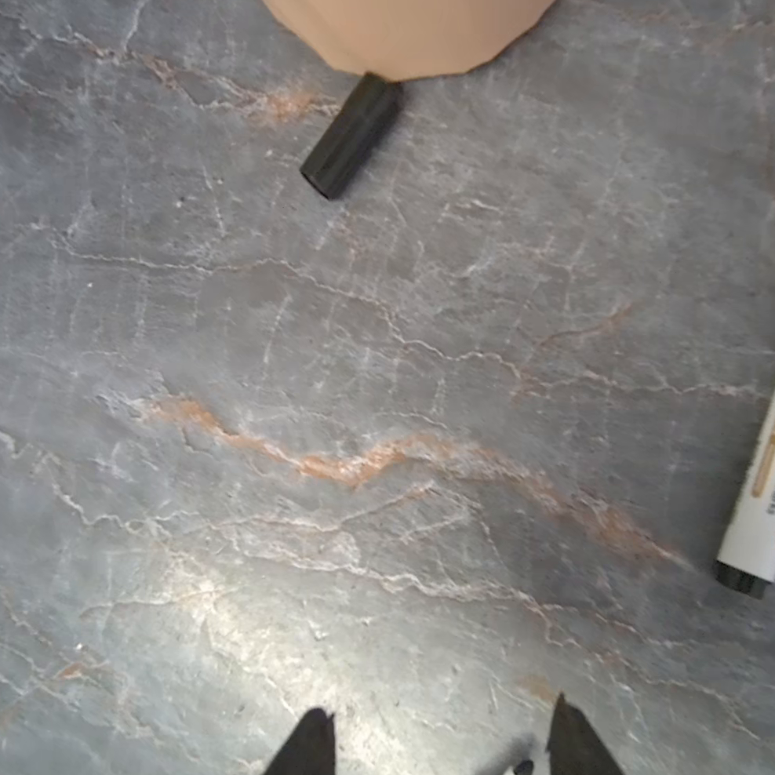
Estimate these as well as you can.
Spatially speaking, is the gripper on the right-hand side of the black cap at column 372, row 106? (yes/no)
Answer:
Yes.
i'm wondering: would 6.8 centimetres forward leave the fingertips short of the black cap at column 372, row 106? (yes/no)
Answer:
Yes.
